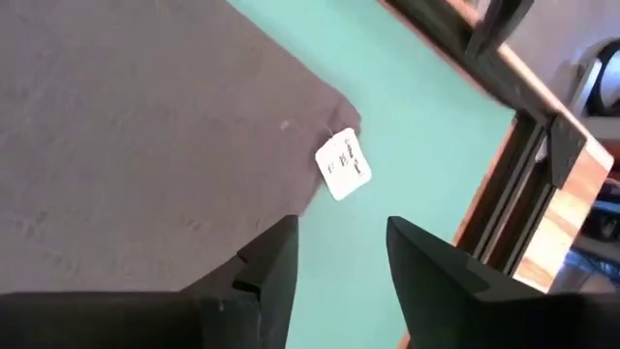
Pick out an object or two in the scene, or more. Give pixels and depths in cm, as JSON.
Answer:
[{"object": "white tag", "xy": [341, 164], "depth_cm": 23.9}]

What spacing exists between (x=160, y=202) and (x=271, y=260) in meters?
0.147

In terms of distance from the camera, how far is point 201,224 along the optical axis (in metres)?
0.205

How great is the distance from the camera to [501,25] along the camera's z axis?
9.03 inches

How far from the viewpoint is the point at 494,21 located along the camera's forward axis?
0.769 feet

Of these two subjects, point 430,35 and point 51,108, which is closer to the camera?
point 51,108

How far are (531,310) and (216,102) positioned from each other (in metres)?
0.187

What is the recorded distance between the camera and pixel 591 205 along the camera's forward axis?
39.5 cm

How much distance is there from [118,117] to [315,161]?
0.126 m

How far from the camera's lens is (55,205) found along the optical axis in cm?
17.0

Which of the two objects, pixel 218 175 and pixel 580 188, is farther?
pixel 580 188

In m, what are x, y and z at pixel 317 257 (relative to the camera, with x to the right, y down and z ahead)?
(0.005, 0.064, 0.247)

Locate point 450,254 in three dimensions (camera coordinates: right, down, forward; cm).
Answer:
(3.3, 1.9, 7.4)

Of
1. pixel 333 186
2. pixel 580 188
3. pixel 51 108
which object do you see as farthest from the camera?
pixel 580 188

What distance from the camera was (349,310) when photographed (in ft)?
0.884

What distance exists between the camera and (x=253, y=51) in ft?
0.651

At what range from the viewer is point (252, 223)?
219 millimetres

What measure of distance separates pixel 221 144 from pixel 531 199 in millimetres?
318
